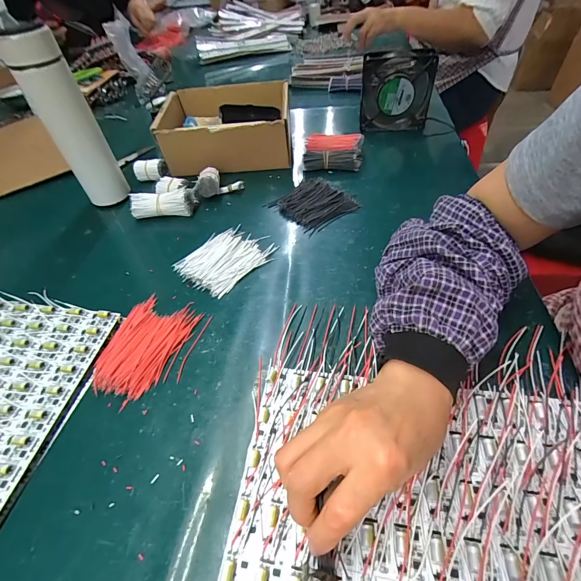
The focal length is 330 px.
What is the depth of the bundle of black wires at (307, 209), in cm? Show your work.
Edge pixels: (267, 205), (359, 207)
True span ~ 14.0 cm
Span in pixels = sqrt((359 - 267)**2 + (207 - 205)**2) = 92 px
Depth = focal length * true span / span in pixels = 330 * 14.0 / 92 = 50.2 cm
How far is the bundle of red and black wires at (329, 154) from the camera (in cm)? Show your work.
Edge pixels: (304, 152), (361, 152)
True span ~ 10.0 cm
Span in pixels = 361 - 304 = 57 px
Depth = focal length * true span / span in pixels = 330 * 10.0 / 57 = 57.9 cm
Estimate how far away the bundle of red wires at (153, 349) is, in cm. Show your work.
Edge pixels: (185, 307), (123, 407)
True span ~ 12.6 cm
Span in pixels = sqrt((185 - 123)**2 + (407 - 307)**2) = 118 px
Depth = focal length * true span / span in pixels = 330 * 12.6 / 118 = 35.2 cm
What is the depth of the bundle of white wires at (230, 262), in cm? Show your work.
Edge pixels: (196, 288), (262, 237)
True span ~ 11.0 cm
Span in pixels = sqrt((262 - 196)**2 + (288 - 237)**2) = 83 px
Depth = focal length * true span / span in pixels = 330 * 11.0 / 83 = 43.7 cm
